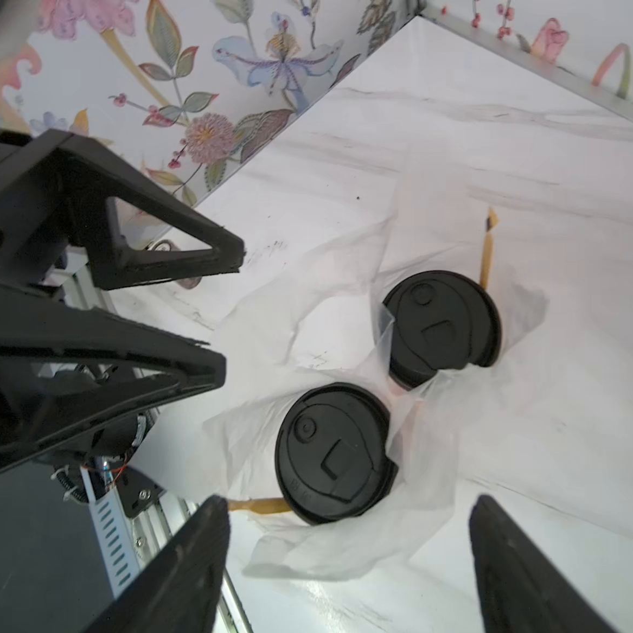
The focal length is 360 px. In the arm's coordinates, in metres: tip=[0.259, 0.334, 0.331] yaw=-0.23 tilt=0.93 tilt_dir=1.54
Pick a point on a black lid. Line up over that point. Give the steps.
Black lid: pixel (335, 468)
Spot straight below the gripper: (426, 502)
Error right in the picture ≈ -0.043 m
Error up in the picture ≈ 0.020 m
Picture right, in the arm's axes = (cos(yaw), sin(yaw)) = (cos(-0.23), sin(-0.23)) = (0.974, -0.228)
Picture up, in the arm's axes = (-sin(yaw), cos(yaw)) = (0.228, 0.974)
Move = error right × picture right + error up × picture up = -0.043 × (0.974, -0.228) + 0.020 × (0.228, 0.974) = (-0.037, 0.029) m
New position = tip + move = (0.259, 0.334) + (-0.037, 0.029) = (0.222, 0.363) m
Distance to move = √((-0.037)² + 0.029²) = 0.047 m
Lined up before the move (within 0.02 m)? 0.047 ≥ 0.02, so no
